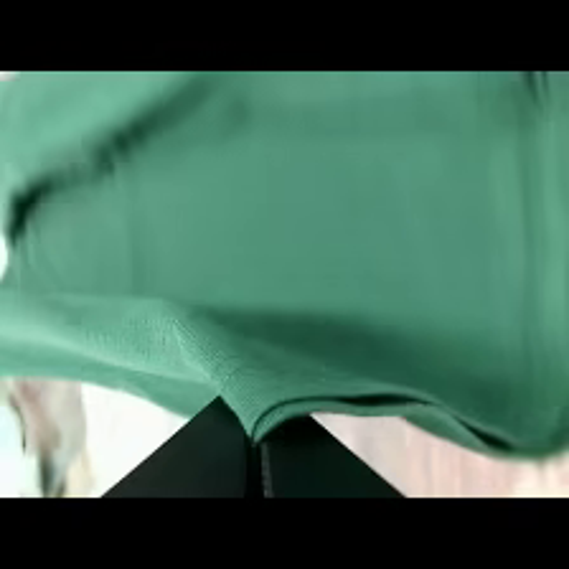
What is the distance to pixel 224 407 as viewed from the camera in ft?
0.463

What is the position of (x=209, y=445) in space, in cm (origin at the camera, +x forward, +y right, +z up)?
(11.9, -0.8, -2.7)

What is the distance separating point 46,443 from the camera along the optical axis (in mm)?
766

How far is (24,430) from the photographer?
2.495 ft

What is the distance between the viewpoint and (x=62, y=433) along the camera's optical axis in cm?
73.8

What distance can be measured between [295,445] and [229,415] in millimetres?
22

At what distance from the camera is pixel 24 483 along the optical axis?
0.762 meters

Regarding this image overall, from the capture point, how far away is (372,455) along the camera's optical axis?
0.327 m

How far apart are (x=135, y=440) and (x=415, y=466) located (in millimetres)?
336

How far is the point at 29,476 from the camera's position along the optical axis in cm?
76.2

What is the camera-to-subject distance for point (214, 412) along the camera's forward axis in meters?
0.138

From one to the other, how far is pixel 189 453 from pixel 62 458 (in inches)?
27.35

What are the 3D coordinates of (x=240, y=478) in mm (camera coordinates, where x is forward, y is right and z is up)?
(119, -1, -33)

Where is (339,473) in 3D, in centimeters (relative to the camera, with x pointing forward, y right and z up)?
(10.8, 1.7, -2.9)

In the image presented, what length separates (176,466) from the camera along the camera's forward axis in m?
0.110

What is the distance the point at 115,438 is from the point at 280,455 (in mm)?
523
